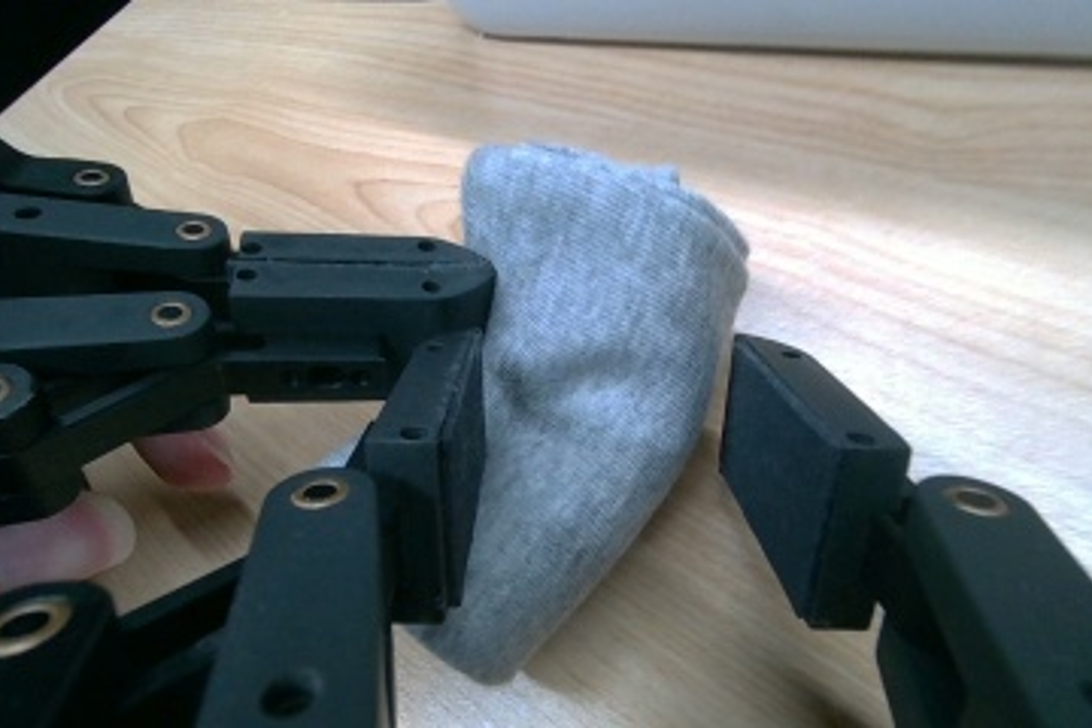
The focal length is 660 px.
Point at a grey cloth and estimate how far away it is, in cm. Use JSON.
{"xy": [599, 377], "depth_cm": 8.9}
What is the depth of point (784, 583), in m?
0.076
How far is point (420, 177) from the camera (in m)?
0.189
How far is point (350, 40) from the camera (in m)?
0.255
